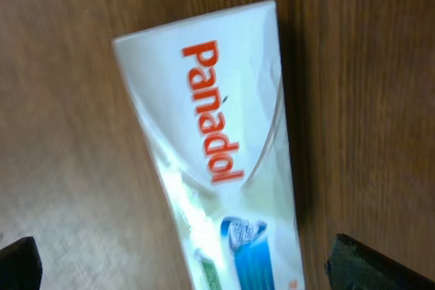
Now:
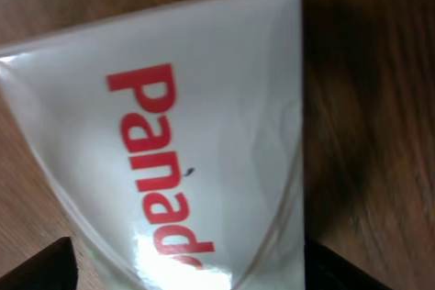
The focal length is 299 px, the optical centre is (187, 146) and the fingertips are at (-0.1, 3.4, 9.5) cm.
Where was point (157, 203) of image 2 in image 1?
[207, 119]
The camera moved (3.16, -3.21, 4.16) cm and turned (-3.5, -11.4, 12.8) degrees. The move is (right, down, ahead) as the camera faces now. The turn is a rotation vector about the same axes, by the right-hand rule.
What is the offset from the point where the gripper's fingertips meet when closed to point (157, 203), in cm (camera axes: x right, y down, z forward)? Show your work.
In image 1: (207, 119)
Lens distortion: small
With the camera's turn undone = (207, 119) rotated by (3.5, 11.4, -12.8) degrees = (259, 89)
Disparity in y = 89 − 203 = -114 px
Pixels from centre = 89 − 146 = -57 px
Depth = (focal length × move down − pixels from centre × move ahead) / disparity = (299 × (-3.21) − (-57) × 4.16) / (-114) = (-959.79 − (-237.12)) / (-114) = -722.67 / (-114) = 6.3 cm
Right of the camera = (x − centre x) × depth / focal length = (157 − 187) × 6.3 / 299 = -0.6 cm
Down from the camera = (y − centre y) × depth / focal length = (203 − 146) × 6.3 / 299 = 1.2 cm
From the fingertips = (right, down, depth) − fingertips = (-0.6, 1.2, 6.3) − (-0.1, 3.4, 9.5) = (-0.5, -2.2, -3.2) cm
If I closed now, would that point be between the fingertips? no
